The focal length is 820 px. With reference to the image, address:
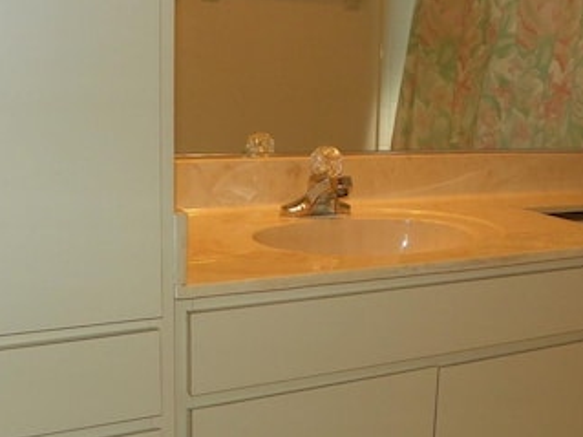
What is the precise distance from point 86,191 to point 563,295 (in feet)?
2.86

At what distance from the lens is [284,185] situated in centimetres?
172

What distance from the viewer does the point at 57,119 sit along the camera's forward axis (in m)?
1.03

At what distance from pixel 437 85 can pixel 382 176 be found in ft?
0.87

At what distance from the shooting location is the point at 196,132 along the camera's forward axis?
65.5 inches

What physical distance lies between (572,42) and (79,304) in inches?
62.4

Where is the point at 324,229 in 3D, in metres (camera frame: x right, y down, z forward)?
(0.07, 0.02, 1.62)

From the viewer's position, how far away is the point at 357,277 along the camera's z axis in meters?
1.24

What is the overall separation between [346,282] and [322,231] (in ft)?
1.25

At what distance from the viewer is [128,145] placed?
107 cm

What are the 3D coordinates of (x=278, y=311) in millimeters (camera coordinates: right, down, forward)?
(-18, 138, 1204)

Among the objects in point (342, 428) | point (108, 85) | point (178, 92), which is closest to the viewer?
point (108, 85)

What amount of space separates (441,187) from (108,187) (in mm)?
1036

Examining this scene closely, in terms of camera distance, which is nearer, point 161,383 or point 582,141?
point 161,383

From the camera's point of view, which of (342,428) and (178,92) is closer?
(342,428)

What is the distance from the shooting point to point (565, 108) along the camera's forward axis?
7.07 feet

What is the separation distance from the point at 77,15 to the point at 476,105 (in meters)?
1.21

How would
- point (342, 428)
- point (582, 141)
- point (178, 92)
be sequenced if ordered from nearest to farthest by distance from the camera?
point (342, 428)
point (178, 92)
point (582, 141)

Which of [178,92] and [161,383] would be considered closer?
[161,383]

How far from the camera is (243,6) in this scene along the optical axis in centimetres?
169

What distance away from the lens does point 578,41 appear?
2153 mm

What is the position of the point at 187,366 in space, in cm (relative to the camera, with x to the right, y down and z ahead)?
(-15, 21, 117)

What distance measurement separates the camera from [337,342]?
1.26 metres
